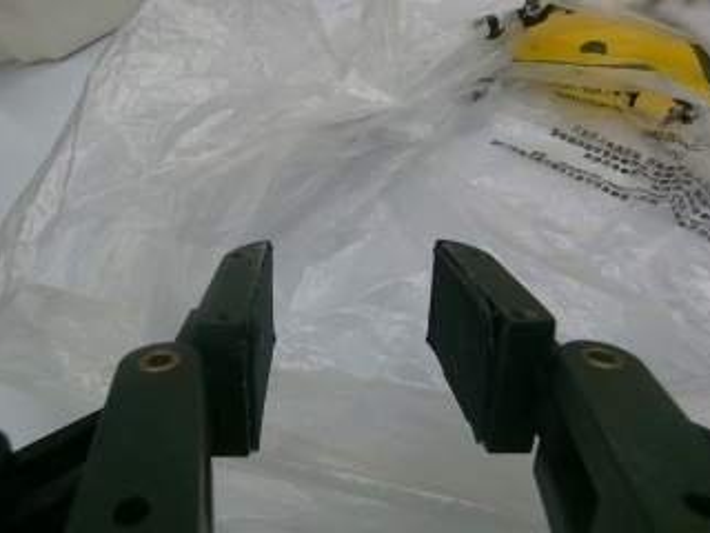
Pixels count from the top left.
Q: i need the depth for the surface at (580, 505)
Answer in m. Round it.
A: 0.07 m
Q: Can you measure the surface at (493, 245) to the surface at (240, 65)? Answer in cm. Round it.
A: 11 cm
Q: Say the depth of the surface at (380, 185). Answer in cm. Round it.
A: 21 cm
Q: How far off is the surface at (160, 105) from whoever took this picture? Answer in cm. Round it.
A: 14 cm
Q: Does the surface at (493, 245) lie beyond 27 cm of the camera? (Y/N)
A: N
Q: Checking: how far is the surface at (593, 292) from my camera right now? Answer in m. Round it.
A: 0.17 m
